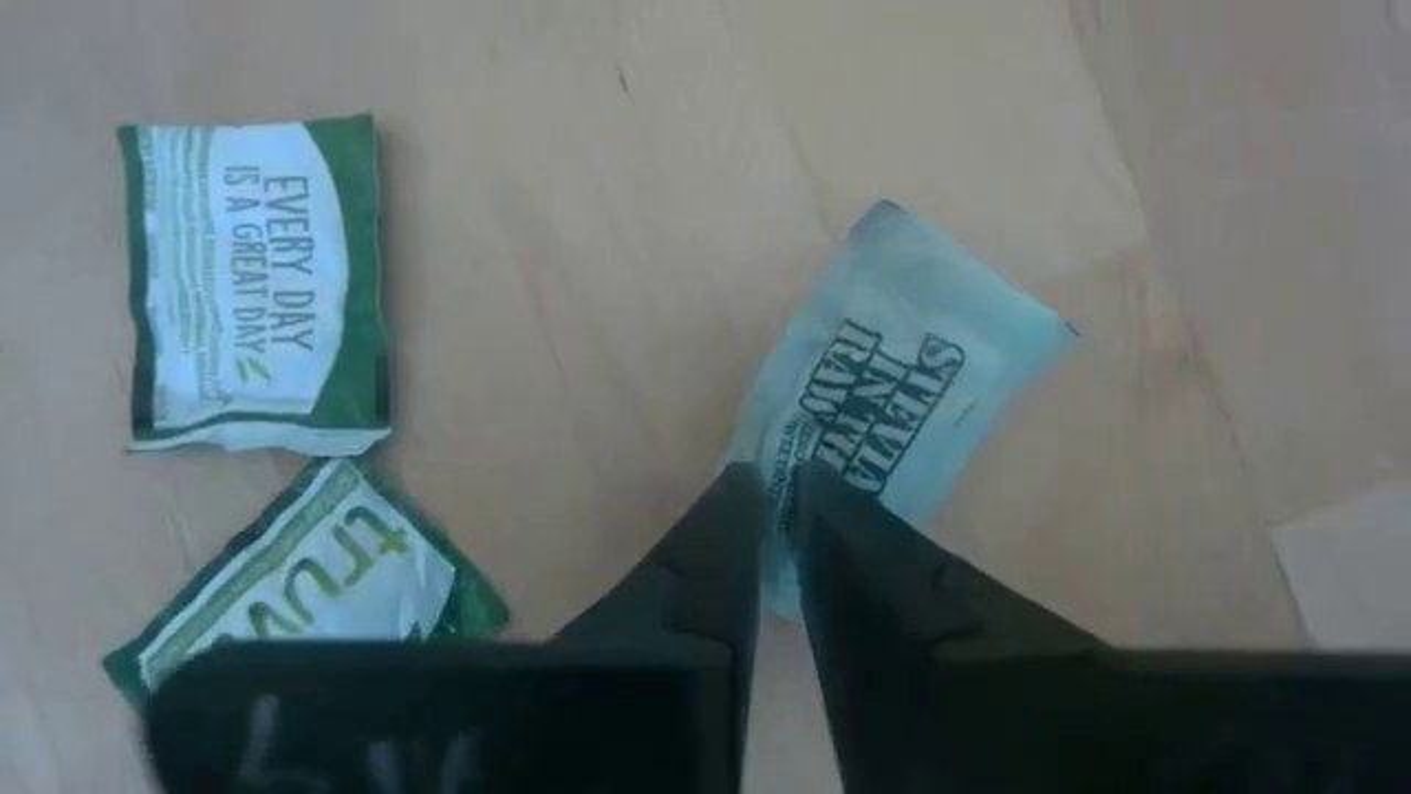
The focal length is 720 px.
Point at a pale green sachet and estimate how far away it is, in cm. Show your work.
Position in the image: (913, 387)
Endpoints: (776, 349), (952, 493)
Size in pixels = √((952 - 776)² + (493 - 349)²) = 227 px
Real size ≈ 3.3 cm
Distance = focal length · real size / size in pixels = 720 · 3.3 / 227 = 10.5 cm
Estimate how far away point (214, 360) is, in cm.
10.6
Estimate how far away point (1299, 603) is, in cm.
10.9
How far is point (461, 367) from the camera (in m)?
0.107
